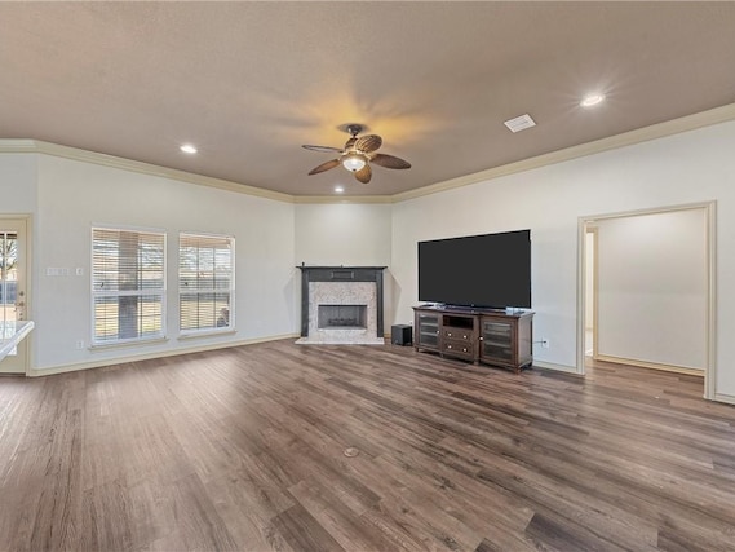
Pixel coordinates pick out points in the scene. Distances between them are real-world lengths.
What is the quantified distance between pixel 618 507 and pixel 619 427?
1184 mm

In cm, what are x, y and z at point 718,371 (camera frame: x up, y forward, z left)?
(-97, 320, -356)

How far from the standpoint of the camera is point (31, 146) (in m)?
4.10

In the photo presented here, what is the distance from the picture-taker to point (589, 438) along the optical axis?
8.20ft

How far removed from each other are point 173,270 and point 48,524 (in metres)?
4.08

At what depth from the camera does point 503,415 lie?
292 cm

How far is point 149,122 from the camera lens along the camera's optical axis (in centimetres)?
354

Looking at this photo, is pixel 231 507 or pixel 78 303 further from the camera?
pixel 78 303

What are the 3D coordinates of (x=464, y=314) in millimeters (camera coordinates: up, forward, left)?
(-577, 4758, -1449)

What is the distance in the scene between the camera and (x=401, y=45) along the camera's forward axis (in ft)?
7.56

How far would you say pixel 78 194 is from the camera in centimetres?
441

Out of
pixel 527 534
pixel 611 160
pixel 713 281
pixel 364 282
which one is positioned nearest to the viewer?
pixel 527 534

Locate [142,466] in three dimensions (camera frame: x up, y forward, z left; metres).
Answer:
(-1.29, 2.19, 1.52)

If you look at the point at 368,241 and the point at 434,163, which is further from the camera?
the point at 368,241

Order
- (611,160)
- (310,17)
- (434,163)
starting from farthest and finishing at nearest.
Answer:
(434,163), (611,160), (310,17)

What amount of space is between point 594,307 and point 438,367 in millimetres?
2754

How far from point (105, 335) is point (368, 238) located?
15.1 ft

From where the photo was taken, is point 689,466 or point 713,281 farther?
point 713,281

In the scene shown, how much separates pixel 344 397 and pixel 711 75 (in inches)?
172

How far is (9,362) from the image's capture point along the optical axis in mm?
4121

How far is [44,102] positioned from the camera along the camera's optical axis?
317 centimetres

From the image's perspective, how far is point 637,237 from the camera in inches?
181

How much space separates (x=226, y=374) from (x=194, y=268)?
2229 mm
